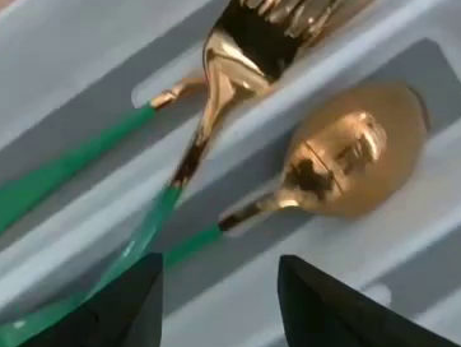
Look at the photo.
(1) Align with the spoon seen at (x=354, y=144): left or right?
Solution: The answer is right.
(2) Distance of the spoon seen at (x=354, y=144) from the lens?
Solution: Roughly 14.8cm from the viewpoint.
(3) For pointing straight at the spoon seen at (x=354, y=144), is the needed shift up or down in the camera frame?
Solution: Camera frame says up.
